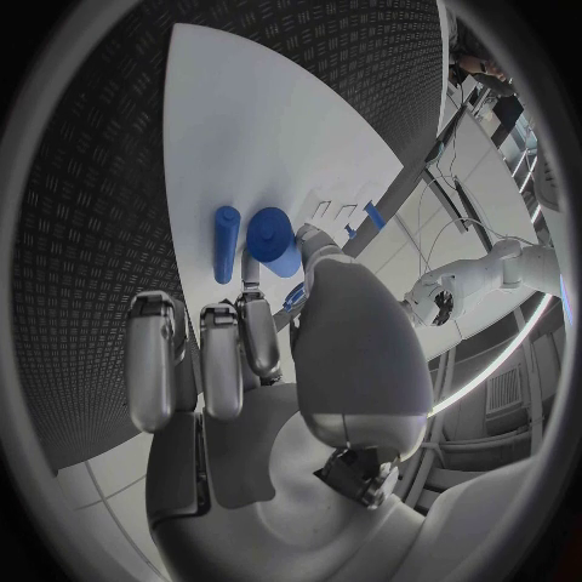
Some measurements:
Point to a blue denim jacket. I don't see a blue denim jacket.
distance camera the point at 297,123 That's 7.2 cm.
